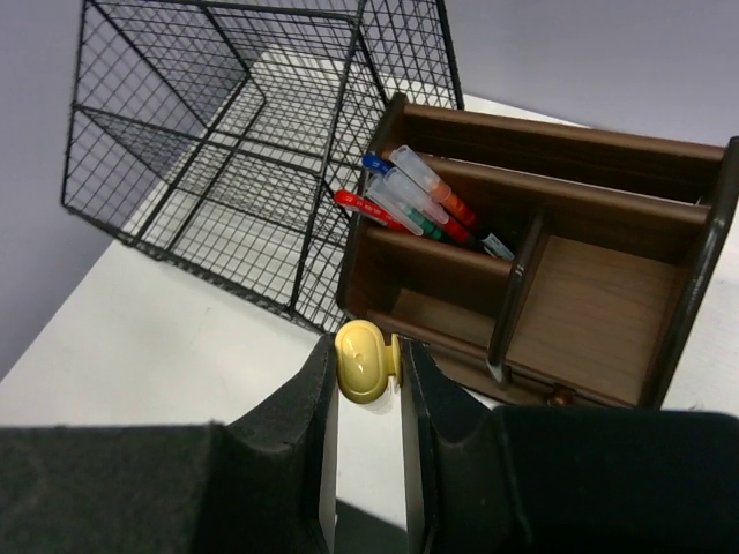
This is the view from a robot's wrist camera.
Which is closer: point (x=420, y=502), point (x=482, y=54)?

point (x=420, y=502)

what is distance of point (x=417, y=242) to the camera
Use cm. Round it. Just the number.

27

Checking: how far is point (x=73, y=161) from point (x=482, y=54), in cm? Round it. Just the number.

43

Now determine: point (x=659, y=210) or point (x=73, y=161), which is farther from the camera?

point (x=73, y=161)

Tell me the distance from the camera to point (x=192, y=349). Use cm. Round it. Just the number.

42

What distance separates point (x=83, y=81) from the camera, in cm? Round it. Just the number.

45

